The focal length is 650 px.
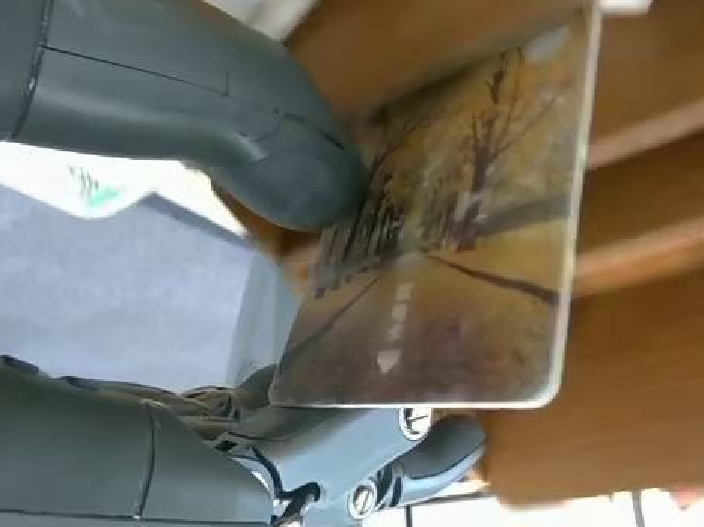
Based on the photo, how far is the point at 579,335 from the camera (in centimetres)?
21.2

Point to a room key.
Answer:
(442, 235)

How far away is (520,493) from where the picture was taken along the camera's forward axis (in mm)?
203

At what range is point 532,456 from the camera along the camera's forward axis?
0.205 metres

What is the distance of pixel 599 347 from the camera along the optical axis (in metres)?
0.207
